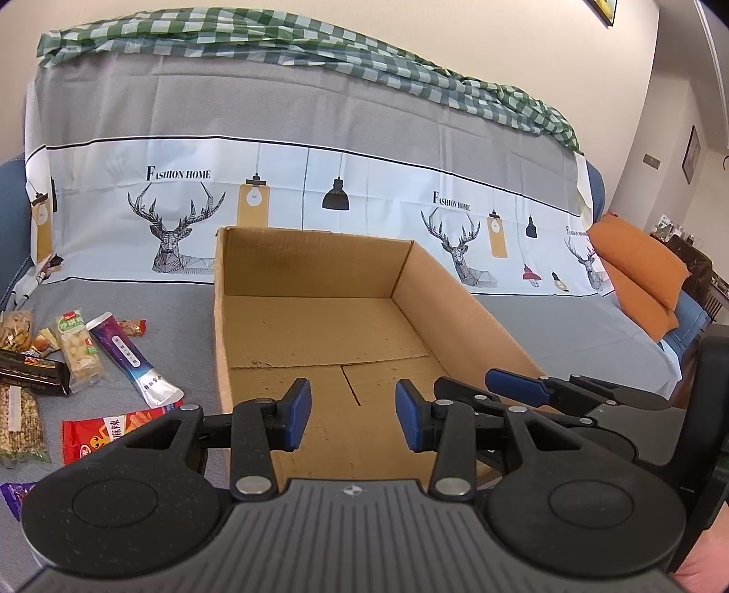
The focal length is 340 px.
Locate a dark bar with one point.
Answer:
[32, 372]

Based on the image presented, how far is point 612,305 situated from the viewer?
35.16 inches

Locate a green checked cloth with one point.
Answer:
(274,46)

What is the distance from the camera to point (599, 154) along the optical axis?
1.238 m

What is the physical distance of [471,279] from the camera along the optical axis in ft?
2.457

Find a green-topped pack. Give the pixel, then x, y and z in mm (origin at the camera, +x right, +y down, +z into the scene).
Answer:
[80,347], at (-307, 46, 286)

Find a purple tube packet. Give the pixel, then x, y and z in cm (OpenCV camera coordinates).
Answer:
[132,361], at (-24.5, 6.1, 31.5)

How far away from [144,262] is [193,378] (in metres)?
0.267

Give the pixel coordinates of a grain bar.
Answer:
(18, 424)

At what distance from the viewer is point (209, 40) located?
427 mm

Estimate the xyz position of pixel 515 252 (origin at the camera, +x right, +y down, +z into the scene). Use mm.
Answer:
(441, -147, 854)

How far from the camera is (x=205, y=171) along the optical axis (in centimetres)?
54.2

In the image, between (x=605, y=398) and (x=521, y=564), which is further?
(x=605, y=398)

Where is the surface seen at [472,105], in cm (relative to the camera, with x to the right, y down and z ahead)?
(30.4, -51.7, 73.0)

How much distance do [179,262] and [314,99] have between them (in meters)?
0.402

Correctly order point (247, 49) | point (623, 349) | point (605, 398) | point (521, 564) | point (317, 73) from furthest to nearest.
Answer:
point (623, 349) → point (317, 73) → point (247, 49) → point (605, 398) → point (521, 564)

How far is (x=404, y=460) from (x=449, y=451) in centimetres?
25.7

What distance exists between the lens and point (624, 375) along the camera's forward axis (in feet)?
1.844

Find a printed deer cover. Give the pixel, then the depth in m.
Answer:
(319, 192), 0.646 m

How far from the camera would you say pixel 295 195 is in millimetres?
630

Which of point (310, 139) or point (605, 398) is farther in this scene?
point (310, 139)

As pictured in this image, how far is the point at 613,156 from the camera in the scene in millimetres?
1297

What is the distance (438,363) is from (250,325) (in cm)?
24.5
